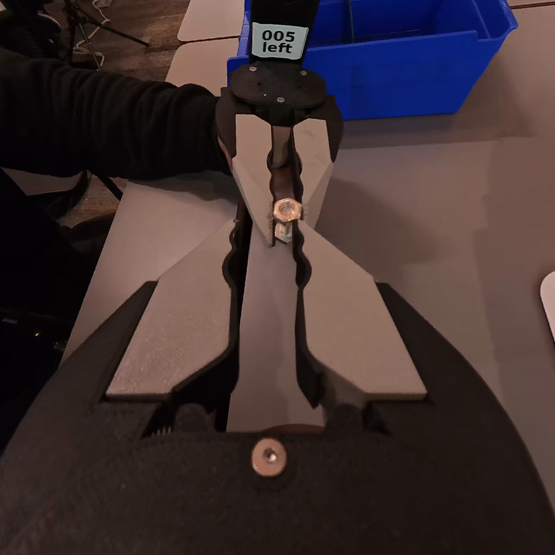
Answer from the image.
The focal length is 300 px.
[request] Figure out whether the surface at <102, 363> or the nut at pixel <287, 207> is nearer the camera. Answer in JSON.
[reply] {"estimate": "surface at <102, 363>"}
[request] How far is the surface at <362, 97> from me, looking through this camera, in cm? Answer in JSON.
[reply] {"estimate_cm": 34.3}
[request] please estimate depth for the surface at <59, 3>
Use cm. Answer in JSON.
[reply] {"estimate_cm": 218.6}
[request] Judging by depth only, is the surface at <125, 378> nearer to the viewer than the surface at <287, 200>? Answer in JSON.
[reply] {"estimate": true}
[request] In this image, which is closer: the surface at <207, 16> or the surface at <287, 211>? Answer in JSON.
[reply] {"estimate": "surface at <287, 211>"}
